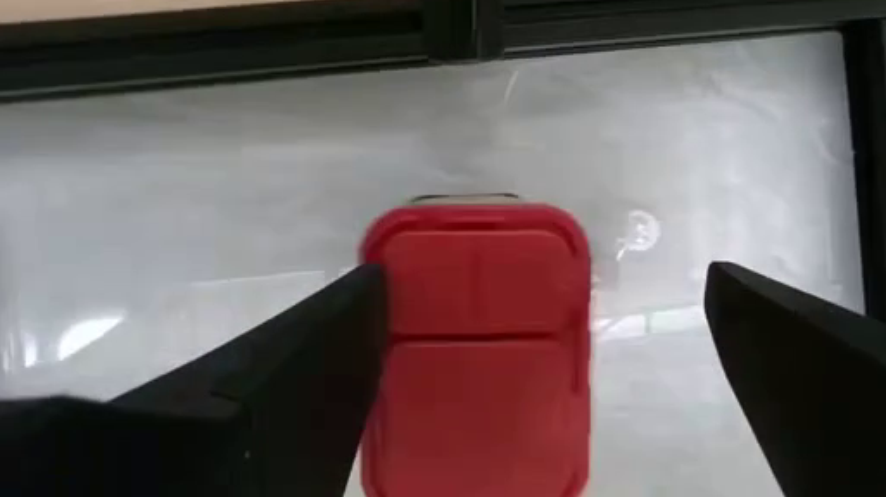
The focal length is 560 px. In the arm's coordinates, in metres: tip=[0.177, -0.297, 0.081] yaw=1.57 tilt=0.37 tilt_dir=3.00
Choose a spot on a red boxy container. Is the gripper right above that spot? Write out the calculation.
Red boxy container: pixel (477, 435)
Where the gripper would land: (550, 284)
Error right in the image: about -0.015 m
Error up in the image: about -0.027 m
Image right, in the arm's axes = (cos(yaw), sin(yaw)) = (cos(1.57), sin(1.57)) = (0.001, 1.000)
Image up, in the arm's axes = (-sin(yaw), cos(yaw)) = (-1.000, 0.001)
Move = error right * image right + error up * image up = -0.015 * (0.001, 1.000) + (-0.027) * (-1.000, 0.001) = (0.027, -0.015) m
New position = tip + move = (0.177, -0.297) + (0.027, -0.015) = (0.204, -0.312) m
Distance to move = sqrt(0.027^2 + (-0.015)^2) = 0.031 m
Lined up (within 0.02 m)? 0.031 >= 0.02, so no
